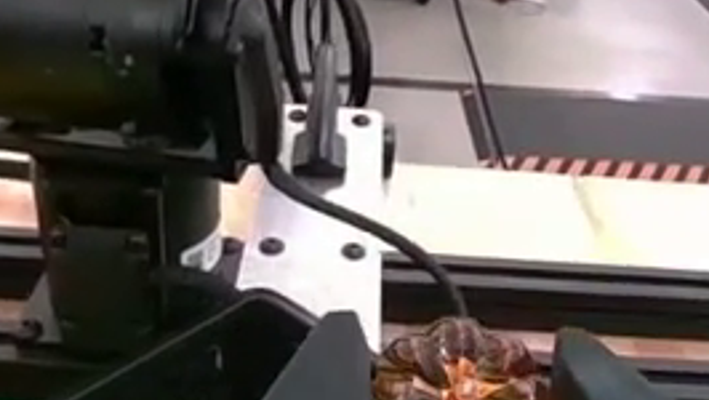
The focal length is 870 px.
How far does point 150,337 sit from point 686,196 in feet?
0.931

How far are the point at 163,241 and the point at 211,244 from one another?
2.4 cm

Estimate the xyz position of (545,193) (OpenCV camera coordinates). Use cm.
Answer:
(9.3, -0.3, 42.1)

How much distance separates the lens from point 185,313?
273mm

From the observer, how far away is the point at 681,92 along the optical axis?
110.30 inches

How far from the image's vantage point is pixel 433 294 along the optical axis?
1.046 ft

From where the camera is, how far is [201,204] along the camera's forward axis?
269 millimetres

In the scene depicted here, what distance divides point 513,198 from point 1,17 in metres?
0.266

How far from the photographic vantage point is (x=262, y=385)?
25.1 centimetres

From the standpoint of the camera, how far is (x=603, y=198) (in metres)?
0.422

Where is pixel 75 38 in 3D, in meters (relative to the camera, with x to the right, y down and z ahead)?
(-0.066, -0.038, 0.209)

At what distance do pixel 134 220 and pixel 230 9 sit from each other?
0.236 feet

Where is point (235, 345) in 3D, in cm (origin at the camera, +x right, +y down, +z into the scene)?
(-3.3, 4.1, 24.4)

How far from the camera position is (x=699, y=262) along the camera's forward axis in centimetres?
36.9

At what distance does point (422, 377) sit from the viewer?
0.096 metres

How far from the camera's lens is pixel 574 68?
2.927m

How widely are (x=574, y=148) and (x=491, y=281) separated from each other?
2205 millimetres

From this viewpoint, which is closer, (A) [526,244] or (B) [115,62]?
(B) [115,62]

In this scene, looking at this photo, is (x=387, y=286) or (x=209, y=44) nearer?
(x=209, y=44)

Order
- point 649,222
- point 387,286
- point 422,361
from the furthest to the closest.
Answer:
point 649,222
point 387,286
point 422,361

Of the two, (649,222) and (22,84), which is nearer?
(22,84)

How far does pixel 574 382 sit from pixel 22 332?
229 millimetres

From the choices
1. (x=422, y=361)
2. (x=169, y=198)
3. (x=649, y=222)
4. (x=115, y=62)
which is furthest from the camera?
(x=649, y=222)
